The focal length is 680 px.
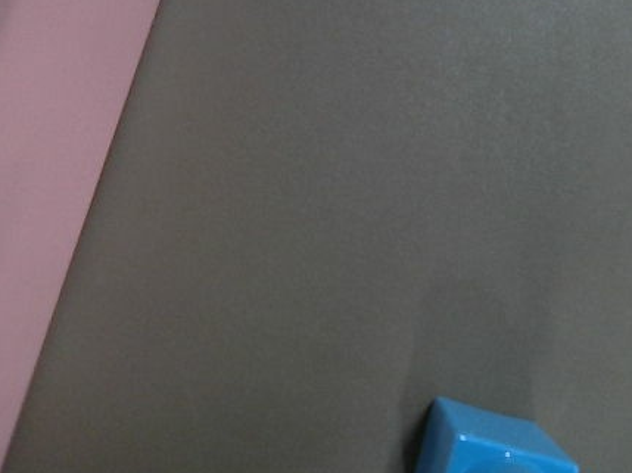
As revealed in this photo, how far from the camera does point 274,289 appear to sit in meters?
0.203

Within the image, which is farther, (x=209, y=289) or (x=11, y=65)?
(x=209, y=289)

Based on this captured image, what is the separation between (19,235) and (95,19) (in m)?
0.051

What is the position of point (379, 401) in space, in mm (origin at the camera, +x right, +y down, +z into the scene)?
(19, 48, 202)

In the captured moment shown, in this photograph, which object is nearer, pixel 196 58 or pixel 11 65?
pixel 11 65

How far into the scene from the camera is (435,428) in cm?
19.0

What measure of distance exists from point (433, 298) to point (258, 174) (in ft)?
0.209

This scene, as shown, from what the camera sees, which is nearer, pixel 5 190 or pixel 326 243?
pixel 5 190

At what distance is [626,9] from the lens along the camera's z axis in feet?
0.658

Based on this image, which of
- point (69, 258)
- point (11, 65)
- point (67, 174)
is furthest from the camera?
point (69, 258)

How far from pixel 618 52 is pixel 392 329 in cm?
10.9

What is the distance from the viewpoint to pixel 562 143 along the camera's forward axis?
0.659 ft

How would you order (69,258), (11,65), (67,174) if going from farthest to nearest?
(69,258) > (67,174) > (11,65)

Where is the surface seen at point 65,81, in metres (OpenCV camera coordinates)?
(-0.054, -0.034, 0.151)

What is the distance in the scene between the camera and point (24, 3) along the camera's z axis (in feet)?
0.394

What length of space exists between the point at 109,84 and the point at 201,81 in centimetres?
3.1

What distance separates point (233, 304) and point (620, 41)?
0.466 ft

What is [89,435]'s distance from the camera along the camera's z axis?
0.204m

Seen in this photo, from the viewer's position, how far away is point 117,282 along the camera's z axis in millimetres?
204

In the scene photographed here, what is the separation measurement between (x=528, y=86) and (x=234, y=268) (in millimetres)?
104

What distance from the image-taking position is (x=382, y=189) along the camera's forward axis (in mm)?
202

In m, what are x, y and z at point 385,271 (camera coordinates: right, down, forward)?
(0.021, 0.010, 0.202)

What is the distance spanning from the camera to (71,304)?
0.204 m
